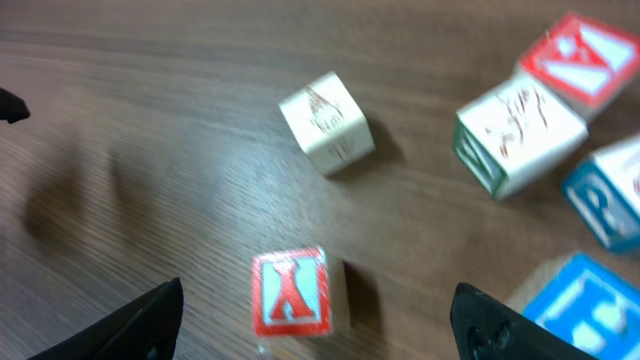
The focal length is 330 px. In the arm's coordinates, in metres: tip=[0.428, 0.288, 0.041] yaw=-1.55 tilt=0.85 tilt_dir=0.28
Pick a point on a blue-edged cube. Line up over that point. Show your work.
Blue-edged cube: at (585, 306)
Spot straight below the gripper: (332, 300)
Gap right in the picture ≈ 0.075 m
Gap up in the picture ≈ -0.002 m
Picture right, in the arm's axes = (cos(yaw), sin(yaw)) = (cos(-1.55), sin(-1.55)) = (0.021, -1.000)
Picture up, in the arm's axes = (-sin(yaw), cos(yaw)) = (1.000, 0.021)
Move = gap right × picture right + gap up × picture up = 0.075 × (0.021, -1.000) + (-0.002) × (1.000, 0.021) = (0.000, -0.075) m
Goal = tip + move = (0.428, 0.288) + (0.000, -0.075) = (0.428, 0.213) m
Length of the move = √(0.000² + (-0.075)²) = 0.075 m
Lined up to begin with (within 0.02 m)? 0.075 ≥ 0.02, so no
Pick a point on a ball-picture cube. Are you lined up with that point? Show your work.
Ball-picture cube: at (321, 110)
Spot straight below the gripper: (332, 300)
Gap right in the picture ≈ -0.003 m
Gap up in the picture ≈ 0.079 m
Picture right, in the arm's axes = (cos(yaw), sin(yaw)) = (cos(-1.55), sin(-1.55)) = (0.021, -1.000)
Picture up, in the arm's axes = (-sin(yaw), cos(yaw)) = (1.000, 0.021)
Move = gap right × picture right + gap up × picture up = -0.003 × (0.021, -1.000) + 0.079 × (1.000, 0.021) = (0.079, 0.005) m
Goal = tip + move = (0.428, 0.288) + (0.079, 0.005) = (0.507, 0.293) m
Length of the move = √(0.079² + 0.005²) = 0.079 m
Lined up (within 0.02 m)? 0.079 ≥ 0.02, so no
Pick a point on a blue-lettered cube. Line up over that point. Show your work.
Blue-lettered cube: at (601, 188)
Spot straight below the gripper: (332, 300)
Gap right in the picture ≈ 0.091 m
Gap up in the picture ≈ 0.035 m
Picture right, in the arm's axes = (cos(yaw), sin(yaw)) = (cos(-1.55), sin(-1.55)) = (0.021, -1.000)
Picture up, in the arm's axes = (-sin(yaw), cos(yaw)) = (1.000, 0.021)
Move = gap right × picture right + gap up × picture up = 0.091 × (0.021, -1.000) + 0.035 × (1.000, 0.021) = (0.037, -0.090) m
Goal = tip + move = (0.428, 0.288) + (0.037, -0.090) = (0.465, 0.198) m
Length of the move = √(0.037² + (-0.090)²) = 0.097 m
Lined up to begin with (within 0.02 m)? 0.097 ≥ 0.02, so no
